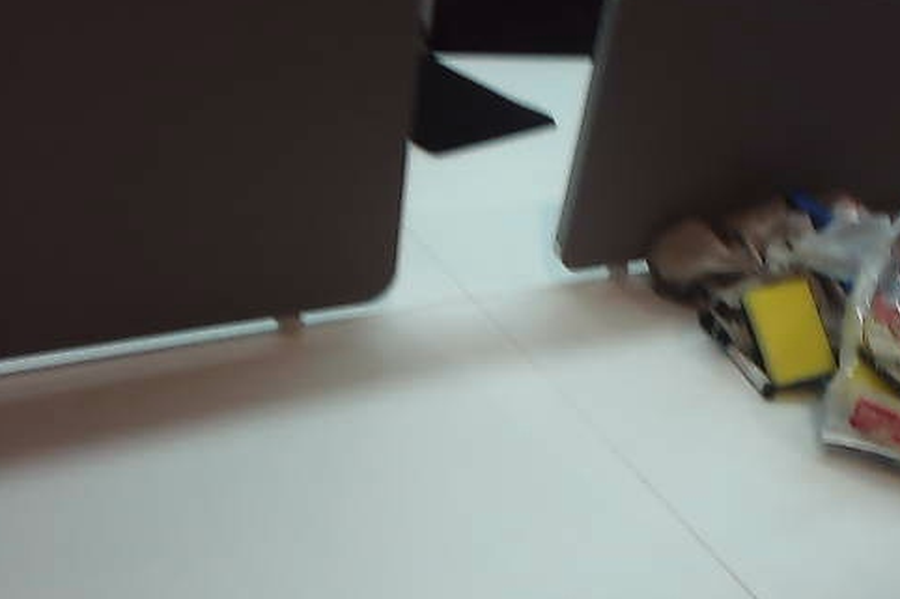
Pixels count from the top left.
> So which one is bigger in real life, the yellow sponge or the plastic wrapper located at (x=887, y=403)? Return JSON.
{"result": "plastic wrapper"}
> In the camera's frame, what displacement brings the yellow sponge located at (x=779, y=308) to where the plastic wrapper located at (x=887, y=403) is? Give left/right, up/down and forward/back. Use centimetres. Count right and up and forward as positive. Return JSON.
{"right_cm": 8.0, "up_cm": -10.1, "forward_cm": -9.6}
